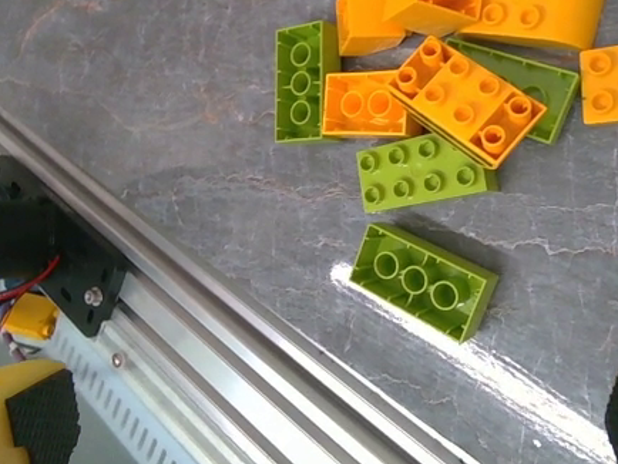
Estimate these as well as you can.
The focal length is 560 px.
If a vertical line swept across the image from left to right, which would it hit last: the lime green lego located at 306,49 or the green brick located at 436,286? the green brick
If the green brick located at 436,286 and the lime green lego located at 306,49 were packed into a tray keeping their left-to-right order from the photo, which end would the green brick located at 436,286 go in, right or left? right
